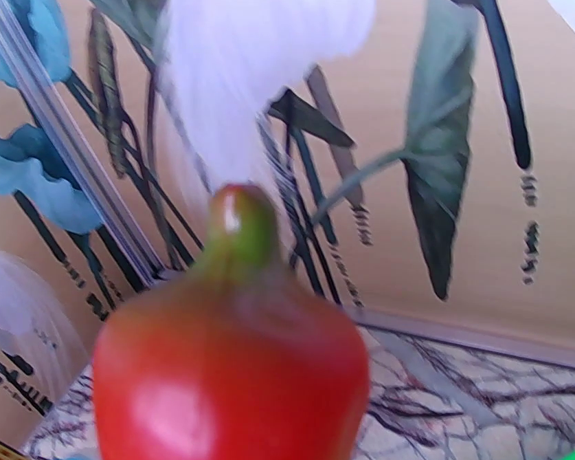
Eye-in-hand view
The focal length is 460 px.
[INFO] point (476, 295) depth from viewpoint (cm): 48
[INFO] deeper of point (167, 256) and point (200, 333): point (167, 256)
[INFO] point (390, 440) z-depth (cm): 44
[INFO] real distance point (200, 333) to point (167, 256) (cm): 77
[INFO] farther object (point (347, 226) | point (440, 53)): point (347, 226)
